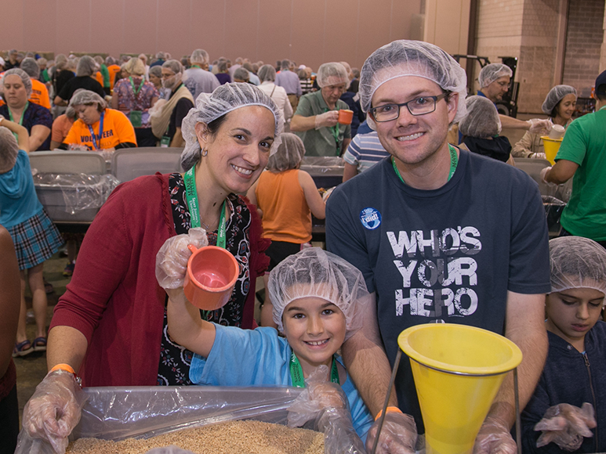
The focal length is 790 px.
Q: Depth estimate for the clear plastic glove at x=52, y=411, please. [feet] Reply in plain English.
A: The clear plastic glove at x=52, y=411 is at a depth of 4.2 feet.
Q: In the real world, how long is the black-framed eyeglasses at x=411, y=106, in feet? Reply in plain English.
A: The length of the black-framed eyeglasses at x=411, y=106 is about 0.5 feet.
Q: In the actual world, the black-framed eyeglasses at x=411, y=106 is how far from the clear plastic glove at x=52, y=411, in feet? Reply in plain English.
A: The distance from the black-framed eyeglasses at x=411, y=106 to the clear plastic glove at x=52, y=411 is 2.7 feet.
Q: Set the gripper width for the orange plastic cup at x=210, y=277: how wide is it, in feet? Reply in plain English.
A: Width-wise, the orange plastic cup at x=210, y=277 comes in at 0.3 feet.
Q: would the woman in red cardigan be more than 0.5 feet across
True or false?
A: true
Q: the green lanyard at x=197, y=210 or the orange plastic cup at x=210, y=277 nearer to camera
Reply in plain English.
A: Between the orange plastic cup at x=210, y=277 and the green lanyard at x=197, y=210, the nearer to the camera turns out to be the orange plastic cup.
